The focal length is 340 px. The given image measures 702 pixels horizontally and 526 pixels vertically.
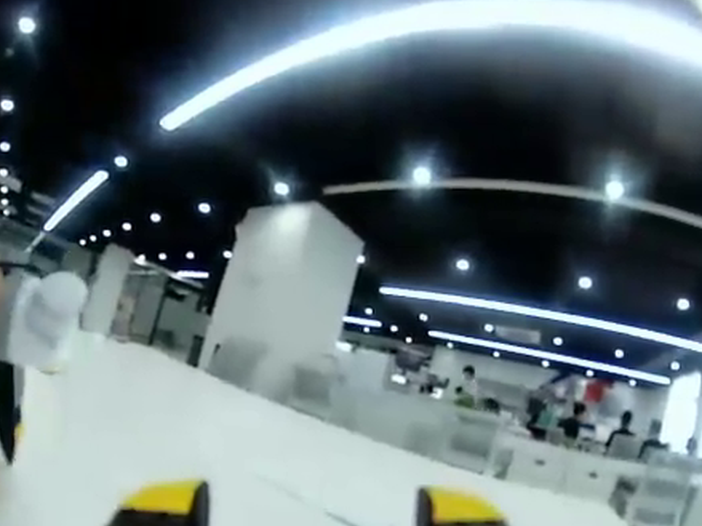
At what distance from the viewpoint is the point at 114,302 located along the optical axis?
15.451ft

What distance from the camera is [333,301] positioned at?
3.25 metres

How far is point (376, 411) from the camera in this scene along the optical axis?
134.6 cm

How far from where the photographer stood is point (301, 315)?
2893 millimetres

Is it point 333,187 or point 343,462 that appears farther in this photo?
point 333,187

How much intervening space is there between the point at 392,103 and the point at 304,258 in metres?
1.52

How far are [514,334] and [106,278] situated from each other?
22.041ft

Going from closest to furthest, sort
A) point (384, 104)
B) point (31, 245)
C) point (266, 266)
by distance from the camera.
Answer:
1. point (384, 104)
2. point (266, 266)
3. point (31, 245)

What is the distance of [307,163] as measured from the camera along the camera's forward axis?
117.86 inches

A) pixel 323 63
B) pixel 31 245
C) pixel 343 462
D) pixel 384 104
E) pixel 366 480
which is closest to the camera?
pixel 366 480

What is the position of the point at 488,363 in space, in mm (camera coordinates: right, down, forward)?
(2167, 1454, 4756)

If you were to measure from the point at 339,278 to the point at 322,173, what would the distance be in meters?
1.05

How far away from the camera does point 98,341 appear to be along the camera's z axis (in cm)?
107.8

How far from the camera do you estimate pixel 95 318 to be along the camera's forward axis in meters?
4.38

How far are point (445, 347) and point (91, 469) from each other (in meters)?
5.14

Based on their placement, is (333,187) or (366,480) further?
(333,187)

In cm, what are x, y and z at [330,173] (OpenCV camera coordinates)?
(-17.4, -83.7, 306.2)

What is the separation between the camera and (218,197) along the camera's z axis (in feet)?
12.03

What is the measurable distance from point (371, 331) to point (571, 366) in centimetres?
331.7

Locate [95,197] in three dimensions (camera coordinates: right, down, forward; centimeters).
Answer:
(-353.5, -113.8, 374.4)

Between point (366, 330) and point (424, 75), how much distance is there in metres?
3.83

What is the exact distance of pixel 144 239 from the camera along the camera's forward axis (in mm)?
4794

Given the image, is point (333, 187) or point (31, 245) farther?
point (31, 245)
